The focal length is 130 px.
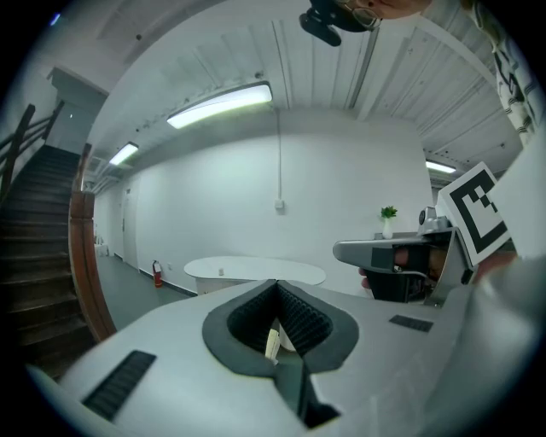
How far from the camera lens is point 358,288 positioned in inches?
48.16

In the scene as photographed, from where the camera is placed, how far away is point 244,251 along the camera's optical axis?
1463 millimetres

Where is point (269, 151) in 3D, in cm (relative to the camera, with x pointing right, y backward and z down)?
(-6.9, -145.1, -79.5)

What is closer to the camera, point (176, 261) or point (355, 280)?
point (355, 280)

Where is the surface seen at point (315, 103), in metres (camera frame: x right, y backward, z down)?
(0.524, -1.313, -1.481)

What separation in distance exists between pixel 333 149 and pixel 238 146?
117.8 centimetres

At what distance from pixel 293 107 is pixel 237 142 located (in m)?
0.891

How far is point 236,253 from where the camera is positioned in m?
1.479

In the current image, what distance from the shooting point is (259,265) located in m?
1.184

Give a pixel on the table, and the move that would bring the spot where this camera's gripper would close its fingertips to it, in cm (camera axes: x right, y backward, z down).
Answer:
[254,270], offset (-18.1, -93.6, 39.8)

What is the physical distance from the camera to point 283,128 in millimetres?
1430

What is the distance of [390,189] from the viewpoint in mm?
1194

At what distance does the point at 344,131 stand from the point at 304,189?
0.926 m

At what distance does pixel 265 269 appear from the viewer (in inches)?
42.21

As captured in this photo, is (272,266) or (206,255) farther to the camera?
(206,255)

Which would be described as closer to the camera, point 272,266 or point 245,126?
point 272,266

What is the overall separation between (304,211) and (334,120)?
124.3 cm

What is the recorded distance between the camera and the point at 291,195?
1.391m
